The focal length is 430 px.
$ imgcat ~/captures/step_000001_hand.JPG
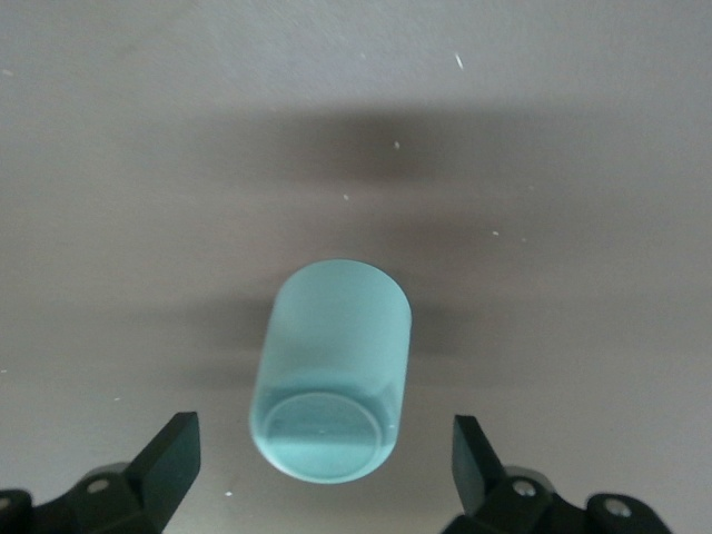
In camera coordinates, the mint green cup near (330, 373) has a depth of 150 mm.
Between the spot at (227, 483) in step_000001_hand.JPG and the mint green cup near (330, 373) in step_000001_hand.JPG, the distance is 197 mm.
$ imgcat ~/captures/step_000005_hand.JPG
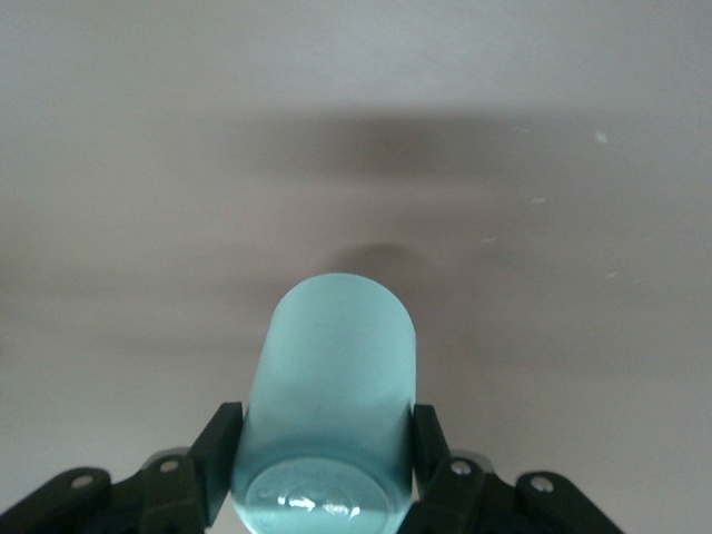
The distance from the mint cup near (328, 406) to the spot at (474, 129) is 162 mm.
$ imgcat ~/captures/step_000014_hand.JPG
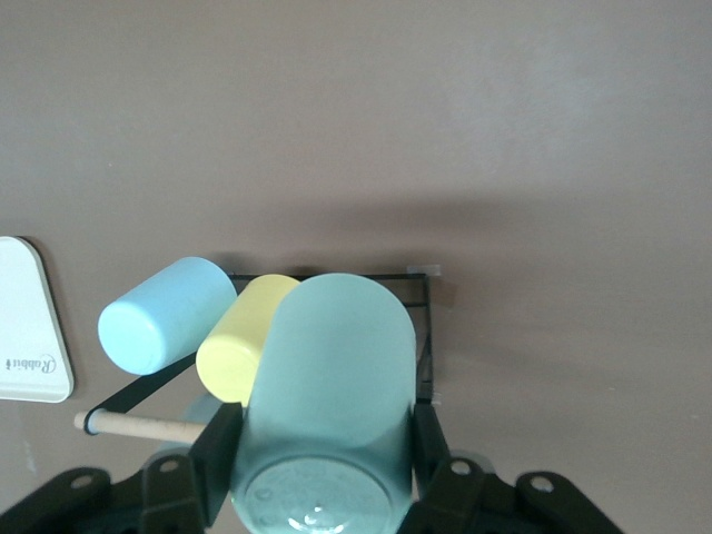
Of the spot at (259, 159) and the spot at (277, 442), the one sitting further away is the spot at (259, 159).
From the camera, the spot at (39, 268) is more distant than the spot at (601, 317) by 131 mm.
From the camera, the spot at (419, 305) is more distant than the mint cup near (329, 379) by 254 mm.
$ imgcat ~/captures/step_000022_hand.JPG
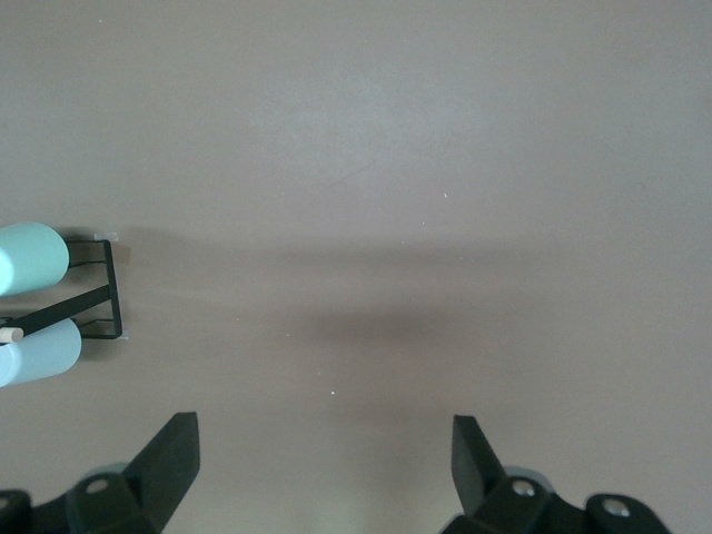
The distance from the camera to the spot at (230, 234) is 541 mm.
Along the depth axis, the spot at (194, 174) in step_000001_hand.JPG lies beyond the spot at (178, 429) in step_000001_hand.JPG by 69 mm.
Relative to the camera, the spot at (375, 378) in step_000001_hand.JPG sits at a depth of 158 mm.
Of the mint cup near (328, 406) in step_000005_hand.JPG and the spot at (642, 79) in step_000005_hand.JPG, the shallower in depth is the mint cup near (328, 406) in step_000005_hand.JPG.
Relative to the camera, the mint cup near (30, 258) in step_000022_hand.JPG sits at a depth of 418 mm.
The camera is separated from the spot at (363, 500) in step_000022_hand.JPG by 619 mm.
